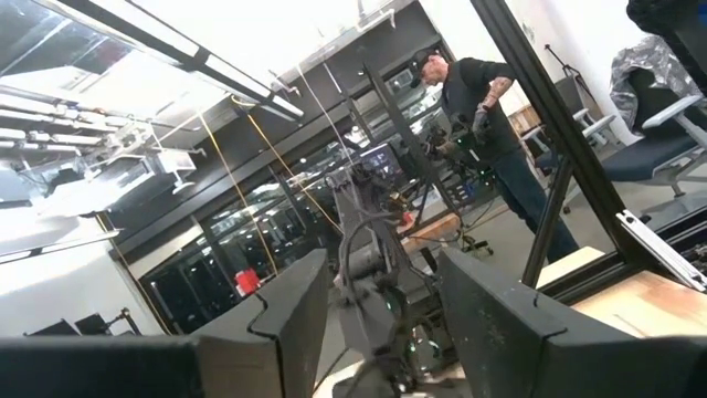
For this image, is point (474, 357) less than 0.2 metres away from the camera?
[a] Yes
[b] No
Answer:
[a] Yes
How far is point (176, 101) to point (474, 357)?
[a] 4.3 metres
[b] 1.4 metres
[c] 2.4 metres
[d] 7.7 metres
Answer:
[a] 4.3 metres
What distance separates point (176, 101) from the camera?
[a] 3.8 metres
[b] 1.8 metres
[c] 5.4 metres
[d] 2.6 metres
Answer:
[a] 3.8 metres
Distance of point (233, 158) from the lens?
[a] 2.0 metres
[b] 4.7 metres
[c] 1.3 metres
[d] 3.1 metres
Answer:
[b] 4.7 metres
